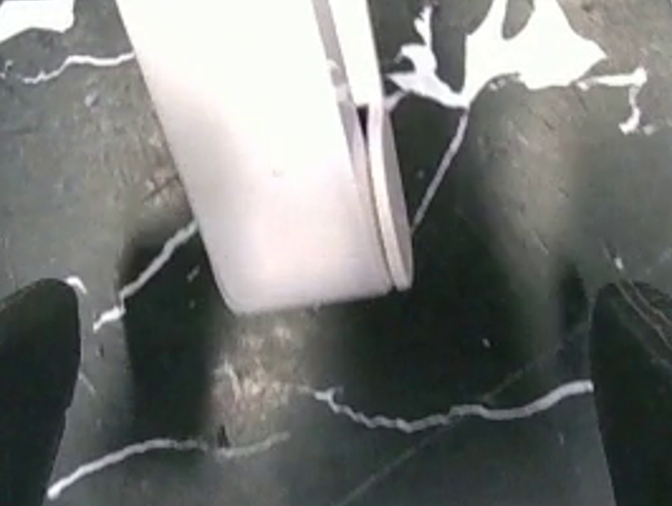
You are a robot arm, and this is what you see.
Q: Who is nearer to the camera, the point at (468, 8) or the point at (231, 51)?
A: point at (231, 51)
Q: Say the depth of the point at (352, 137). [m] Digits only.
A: 0.126
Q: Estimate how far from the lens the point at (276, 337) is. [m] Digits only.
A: 0.170
